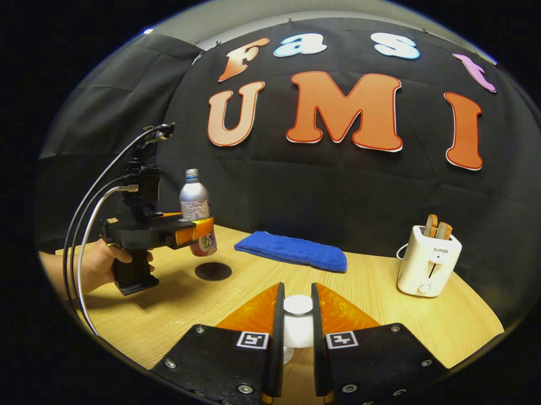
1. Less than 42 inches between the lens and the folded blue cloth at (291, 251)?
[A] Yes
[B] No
A
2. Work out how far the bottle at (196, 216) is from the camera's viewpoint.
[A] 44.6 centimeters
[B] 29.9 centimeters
B
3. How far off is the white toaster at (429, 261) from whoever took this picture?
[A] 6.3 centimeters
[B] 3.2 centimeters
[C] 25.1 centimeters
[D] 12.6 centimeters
C
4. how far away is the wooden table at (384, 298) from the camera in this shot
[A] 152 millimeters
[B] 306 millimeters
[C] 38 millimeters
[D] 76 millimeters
B
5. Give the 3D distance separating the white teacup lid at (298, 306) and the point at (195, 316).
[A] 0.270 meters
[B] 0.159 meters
A
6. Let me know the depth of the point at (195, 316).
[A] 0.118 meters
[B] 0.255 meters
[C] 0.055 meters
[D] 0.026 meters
B
